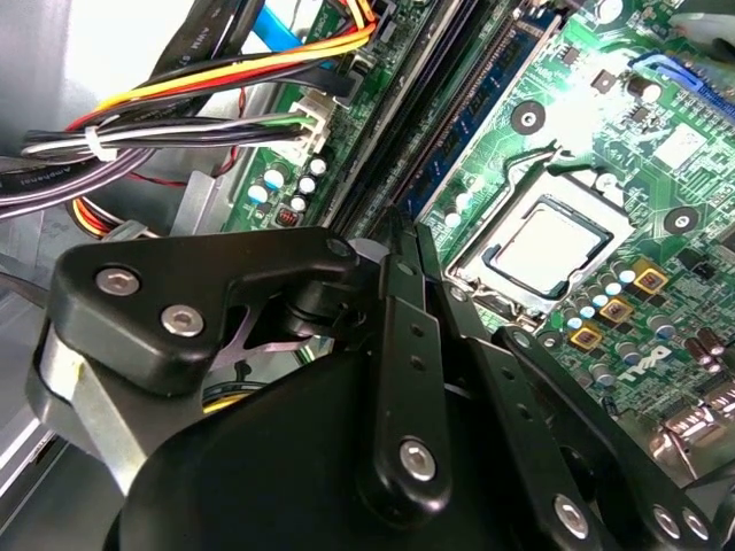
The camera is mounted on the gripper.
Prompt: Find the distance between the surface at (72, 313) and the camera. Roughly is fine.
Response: Depth: 7 cm.

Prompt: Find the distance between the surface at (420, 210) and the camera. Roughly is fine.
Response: Depth: 18 cm.

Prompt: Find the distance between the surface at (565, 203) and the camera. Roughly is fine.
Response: Depth: 17 cm.

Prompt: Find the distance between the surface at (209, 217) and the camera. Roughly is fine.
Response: Depth: 20 cm.

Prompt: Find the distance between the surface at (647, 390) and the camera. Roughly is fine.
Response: Depth: 22 cm.

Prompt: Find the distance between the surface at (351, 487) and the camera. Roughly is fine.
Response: Depth: 7 cm.

